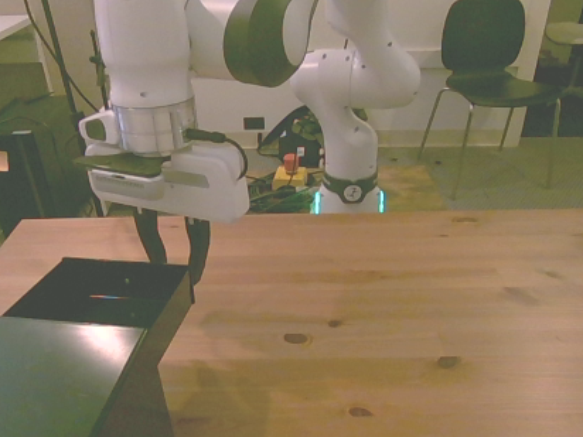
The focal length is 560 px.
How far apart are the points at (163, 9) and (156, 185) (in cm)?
18.1
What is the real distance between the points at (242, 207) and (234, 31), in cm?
17.3
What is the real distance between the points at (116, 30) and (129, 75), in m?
0.041
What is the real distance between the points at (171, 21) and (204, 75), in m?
0.092
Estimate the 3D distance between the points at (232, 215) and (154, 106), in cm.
13.2
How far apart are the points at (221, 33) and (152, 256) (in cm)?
27.4
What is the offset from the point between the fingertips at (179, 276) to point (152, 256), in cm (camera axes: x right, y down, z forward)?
-3.2, -2.4, -0.6
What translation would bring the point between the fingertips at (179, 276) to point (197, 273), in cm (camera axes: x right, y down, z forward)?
2.7, -0.5, -3.4
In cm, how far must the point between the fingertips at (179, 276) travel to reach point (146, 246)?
5.4
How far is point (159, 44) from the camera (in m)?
0.516
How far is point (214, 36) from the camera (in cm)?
55.2
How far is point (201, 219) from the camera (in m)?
0.609
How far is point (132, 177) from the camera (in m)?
0.619
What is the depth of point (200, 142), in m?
0.571
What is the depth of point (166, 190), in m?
0.603
